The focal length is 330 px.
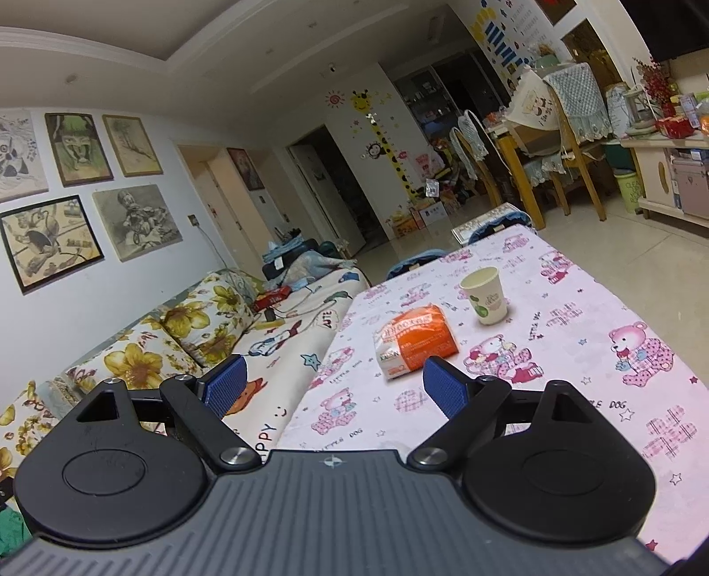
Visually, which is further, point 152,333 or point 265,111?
point 265,111

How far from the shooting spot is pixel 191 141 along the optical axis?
2151 millimetres

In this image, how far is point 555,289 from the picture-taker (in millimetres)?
396

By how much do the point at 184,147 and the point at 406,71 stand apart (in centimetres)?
288.1

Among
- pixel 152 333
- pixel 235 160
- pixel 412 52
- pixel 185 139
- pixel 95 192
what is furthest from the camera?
pixel 412 52

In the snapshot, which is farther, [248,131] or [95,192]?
[248,131]

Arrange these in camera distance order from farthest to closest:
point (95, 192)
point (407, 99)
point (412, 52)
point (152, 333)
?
point (407, 99)
point (412, 52)
point (95, 192)
point (152, 333)

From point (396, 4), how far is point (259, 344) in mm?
2789

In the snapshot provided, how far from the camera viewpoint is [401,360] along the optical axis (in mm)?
413

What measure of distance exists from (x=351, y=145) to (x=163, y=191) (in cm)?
240.0

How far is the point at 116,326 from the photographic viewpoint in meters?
1.137

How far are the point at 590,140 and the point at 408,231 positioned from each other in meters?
2.555

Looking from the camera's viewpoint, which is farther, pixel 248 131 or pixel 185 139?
pixel 248 131

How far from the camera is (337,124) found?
135.75 inches

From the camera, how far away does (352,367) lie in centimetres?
53.0

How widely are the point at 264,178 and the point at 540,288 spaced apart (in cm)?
334.9

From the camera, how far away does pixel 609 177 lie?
1.300 meters

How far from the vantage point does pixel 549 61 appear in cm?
124.5

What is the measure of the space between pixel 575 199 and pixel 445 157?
1.873 metres

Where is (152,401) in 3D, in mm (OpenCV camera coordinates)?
(-52, 33, 78)

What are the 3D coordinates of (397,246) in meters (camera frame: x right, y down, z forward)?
(0.612, -0.397, 3.369)

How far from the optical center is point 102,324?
3.528 ft

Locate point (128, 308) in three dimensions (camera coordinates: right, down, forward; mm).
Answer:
(-910, 101, 1228)
